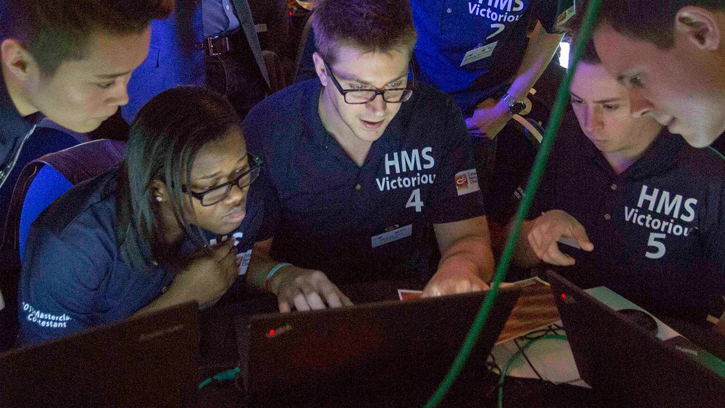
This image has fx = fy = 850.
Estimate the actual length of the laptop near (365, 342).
0.35 meters
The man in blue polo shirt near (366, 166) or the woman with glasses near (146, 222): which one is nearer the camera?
the woman with glasses
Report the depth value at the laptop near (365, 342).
1.11 meters
